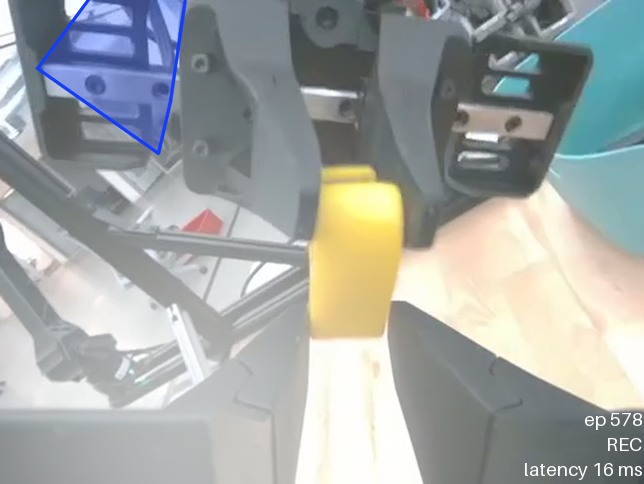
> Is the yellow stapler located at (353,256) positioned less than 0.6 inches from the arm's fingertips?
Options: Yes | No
No
